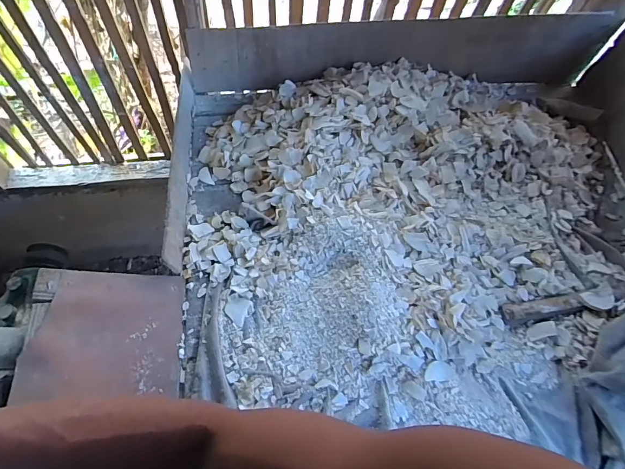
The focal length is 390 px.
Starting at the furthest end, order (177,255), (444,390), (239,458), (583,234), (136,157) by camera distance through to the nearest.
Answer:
1. (136,157)
2. (583,234)
3. (177,255)
4. (444,390)
5. (239,458)

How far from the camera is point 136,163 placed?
1178 millimetres

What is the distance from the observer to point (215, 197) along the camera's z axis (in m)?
0.731

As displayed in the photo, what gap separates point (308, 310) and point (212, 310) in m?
0.154

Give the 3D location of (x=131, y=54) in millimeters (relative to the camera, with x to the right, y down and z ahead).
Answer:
(-434, -430, 862)

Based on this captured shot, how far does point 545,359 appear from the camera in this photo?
0.615 metres

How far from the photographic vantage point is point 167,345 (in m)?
0.574

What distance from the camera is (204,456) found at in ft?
1.026

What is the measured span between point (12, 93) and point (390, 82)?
937 mm

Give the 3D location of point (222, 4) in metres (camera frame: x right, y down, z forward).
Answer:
(-0.197, -0.497, 0.800)

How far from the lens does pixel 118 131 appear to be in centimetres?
107.6

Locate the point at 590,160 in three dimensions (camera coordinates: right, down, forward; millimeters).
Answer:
(522, -144, 804)

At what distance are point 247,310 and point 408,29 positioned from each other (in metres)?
0.646

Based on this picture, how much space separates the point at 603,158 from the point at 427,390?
589 mm

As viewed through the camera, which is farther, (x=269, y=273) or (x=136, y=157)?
(x=136, y=157)

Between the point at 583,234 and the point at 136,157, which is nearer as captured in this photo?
the point at 583,234

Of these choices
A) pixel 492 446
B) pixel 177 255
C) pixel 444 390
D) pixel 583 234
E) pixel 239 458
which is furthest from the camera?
pixel 583 234

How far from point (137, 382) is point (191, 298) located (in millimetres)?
144

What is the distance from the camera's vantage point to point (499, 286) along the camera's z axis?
0.669 metres

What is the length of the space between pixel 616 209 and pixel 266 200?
2.066 feet

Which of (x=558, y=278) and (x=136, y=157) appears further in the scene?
(x=136, y=157)

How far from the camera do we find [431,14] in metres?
0.899

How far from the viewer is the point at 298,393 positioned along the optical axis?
0.556 m
